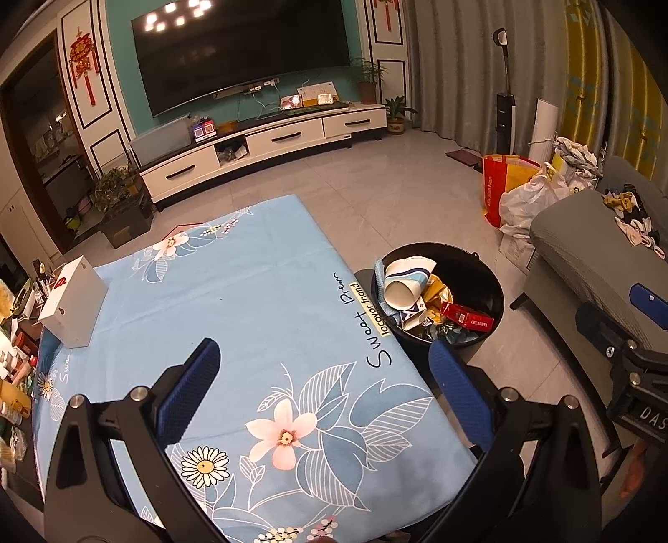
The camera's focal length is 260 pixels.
Input: Tell me the distance from the camera to the table at pixel (259, 301).
Output: 41 centimeters from the camera.
Input: Let me know the depth of the black bin at pixel (493, 287).
Output: About 37 centimeters from the camera.
Input: What's the range from the camera to the spot at pixel (358, 153)?
Output: It's about 188 centimeters away.
Input: What depth does the camera see the spot at pixel (424, 61) at?
Output: It's roughly 173 centimeters from the lens.
